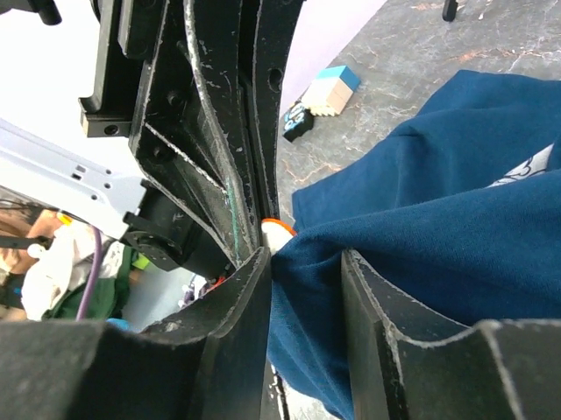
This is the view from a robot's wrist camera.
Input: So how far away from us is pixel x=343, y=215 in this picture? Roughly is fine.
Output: Close to 37 centimeters.
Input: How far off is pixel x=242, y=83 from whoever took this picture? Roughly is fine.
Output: The depth is 15 centimeters.
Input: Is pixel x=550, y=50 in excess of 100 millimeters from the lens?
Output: yes
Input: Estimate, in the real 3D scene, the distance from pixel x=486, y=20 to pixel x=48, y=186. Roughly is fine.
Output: That's roughly 48 centimeters.
